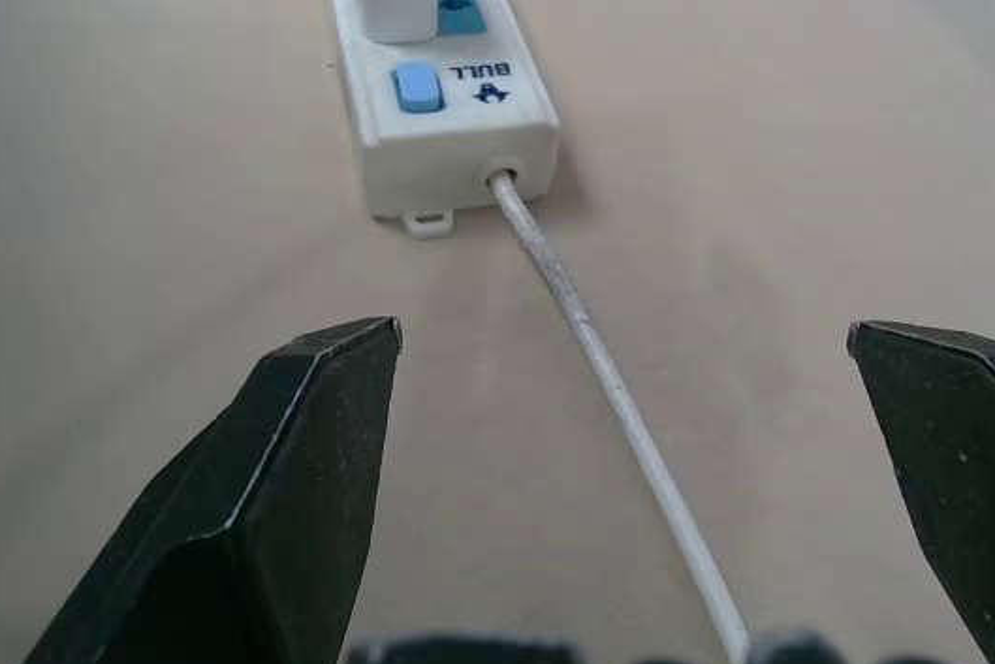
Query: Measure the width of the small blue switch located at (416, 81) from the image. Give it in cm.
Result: 1.3 centimetres
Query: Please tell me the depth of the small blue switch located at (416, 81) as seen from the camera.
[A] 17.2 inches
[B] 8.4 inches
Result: B
